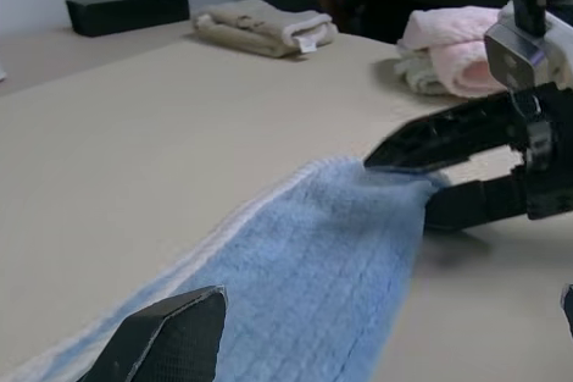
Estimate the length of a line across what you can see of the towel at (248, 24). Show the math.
True size ≈ 17.6 cm
Endpoints: (197, 13), (331, 42)
Size in the image = √((331 - 197)² + (42 - 13)²) = 137 px
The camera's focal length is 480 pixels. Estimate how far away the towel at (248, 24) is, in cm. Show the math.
Depth = focal length · true size / size in the image = 480 · 17.6 / 137 = 61.7 cm
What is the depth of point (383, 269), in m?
0.24
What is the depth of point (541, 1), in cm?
23.2
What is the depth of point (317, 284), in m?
0.23
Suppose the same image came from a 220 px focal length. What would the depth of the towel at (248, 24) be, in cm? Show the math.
Depth = focal length · true size / size in the image = 220 · 17.6 / 137 = 28.3 cm
